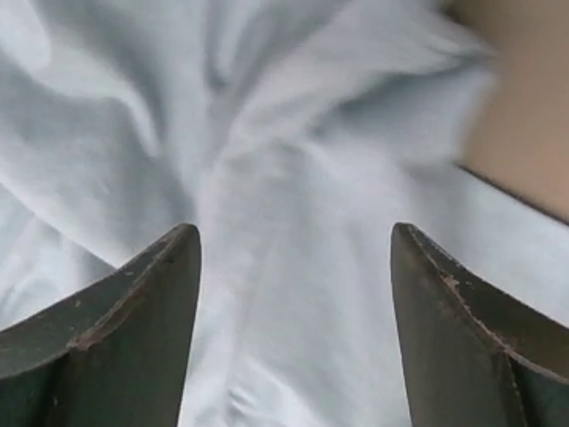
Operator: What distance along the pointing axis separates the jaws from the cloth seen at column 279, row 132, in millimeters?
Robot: 86 millimeters
